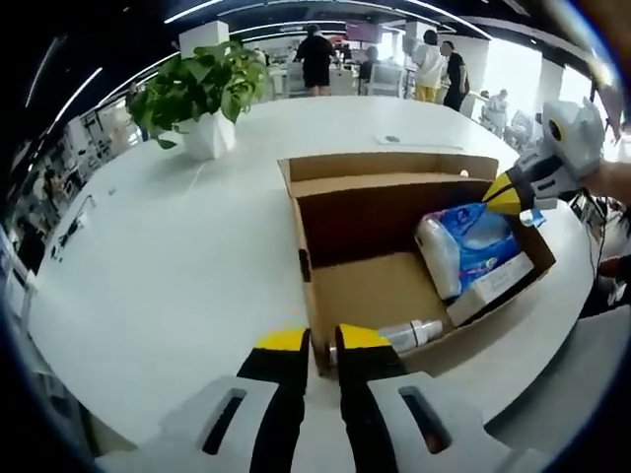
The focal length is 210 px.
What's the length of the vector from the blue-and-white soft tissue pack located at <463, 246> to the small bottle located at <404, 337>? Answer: Roughly 118mm
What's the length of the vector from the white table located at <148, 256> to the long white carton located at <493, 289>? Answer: Roughly 480mm
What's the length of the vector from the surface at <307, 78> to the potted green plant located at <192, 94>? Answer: Roughly 2541mm
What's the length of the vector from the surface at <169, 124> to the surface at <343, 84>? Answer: Roughly 2845mm
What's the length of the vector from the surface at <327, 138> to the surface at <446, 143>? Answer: Roughly 361mm
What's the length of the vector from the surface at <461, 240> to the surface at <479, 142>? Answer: Roughly 668mm
